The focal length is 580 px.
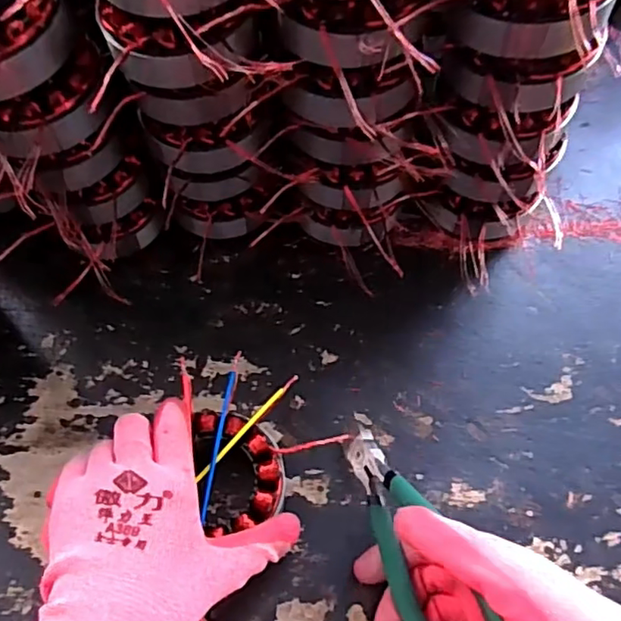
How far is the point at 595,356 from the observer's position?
42.3 cm

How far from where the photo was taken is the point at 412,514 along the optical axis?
0.29m

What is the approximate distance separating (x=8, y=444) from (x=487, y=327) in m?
0.35

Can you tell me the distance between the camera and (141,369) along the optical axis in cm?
41.0

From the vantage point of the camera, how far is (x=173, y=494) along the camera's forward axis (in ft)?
0.93

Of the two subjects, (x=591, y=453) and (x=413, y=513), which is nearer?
(x=413, y=513)

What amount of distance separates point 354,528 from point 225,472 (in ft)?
0.29

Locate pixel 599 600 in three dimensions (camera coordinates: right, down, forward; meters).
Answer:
(0.127, 0.131, 0.261)

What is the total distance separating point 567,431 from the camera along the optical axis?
398mm

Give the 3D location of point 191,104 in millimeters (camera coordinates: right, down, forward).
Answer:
(-73, -119, 347)

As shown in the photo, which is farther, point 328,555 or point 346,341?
point 346,341

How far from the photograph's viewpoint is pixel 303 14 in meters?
0.31

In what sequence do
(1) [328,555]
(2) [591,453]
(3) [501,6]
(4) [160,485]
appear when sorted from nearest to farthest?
(4) [160,485]
(3) [501,6]
(1) [328,555]
(2) [591,453]

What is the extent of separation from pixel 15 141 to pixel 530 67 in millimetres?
298

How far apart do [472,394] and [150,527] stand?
0.24 metres

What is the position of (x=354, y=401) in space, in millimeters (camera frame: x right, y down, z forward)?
(28, 66, 403)

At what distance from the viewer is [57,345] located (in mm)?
417

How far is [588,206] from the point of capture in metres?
0.48

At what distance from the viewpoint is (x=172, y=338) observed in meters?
0.42

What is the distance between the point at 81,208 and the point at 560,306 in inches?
13.86

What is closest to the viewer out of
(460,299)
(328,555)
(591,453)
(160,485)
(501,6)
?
(160,485)

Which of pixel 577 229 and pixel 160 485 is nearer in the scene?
pixel 160 485

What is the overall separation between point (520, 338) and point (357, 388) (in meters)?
0.12
